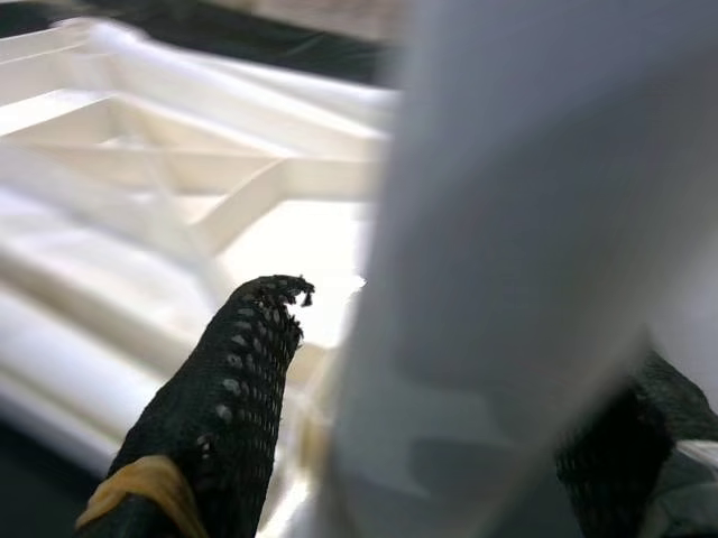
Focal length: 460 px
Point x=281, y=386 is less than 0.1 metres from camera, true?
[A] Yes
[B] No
A

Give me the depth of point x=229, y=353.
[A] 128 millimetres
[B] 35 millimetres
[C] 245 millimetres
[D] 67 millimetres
D

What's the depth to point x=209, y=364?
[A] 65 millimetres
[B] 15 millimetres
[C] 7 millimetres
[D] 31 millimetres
A

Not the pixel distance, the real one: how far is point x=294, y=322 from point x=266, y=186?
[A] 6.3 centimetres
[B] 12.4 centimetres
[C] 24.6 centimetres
C

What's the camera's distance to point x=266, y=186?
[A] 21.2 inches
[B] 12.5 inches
B

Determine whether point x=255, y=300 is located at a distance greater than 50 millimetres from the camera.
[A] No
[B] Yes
B

